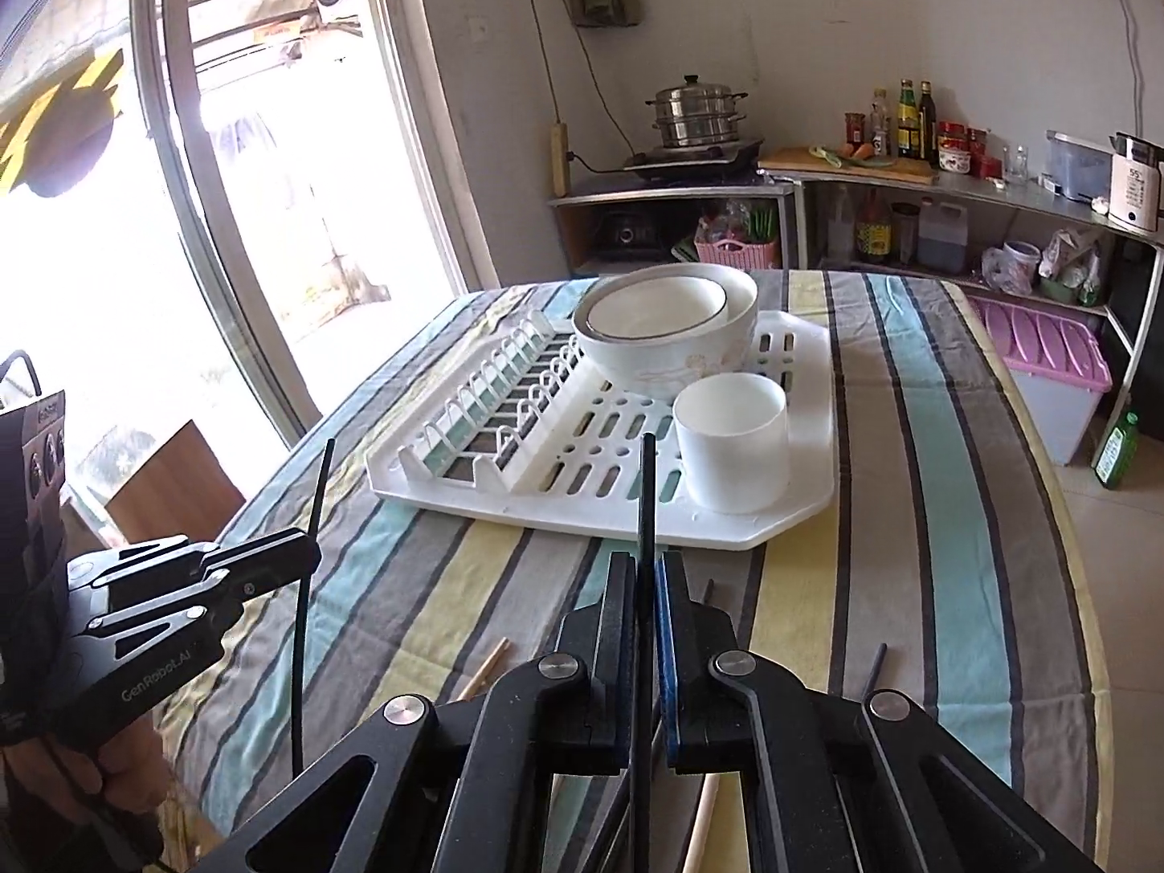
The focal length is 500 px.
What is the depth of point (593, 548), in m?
0.313
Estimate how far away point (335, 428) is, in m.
0.508
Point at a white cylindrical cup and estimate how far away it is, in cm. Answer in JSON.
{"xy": [729, 441], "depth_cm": 26.3}
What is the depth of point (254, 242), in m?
1.888
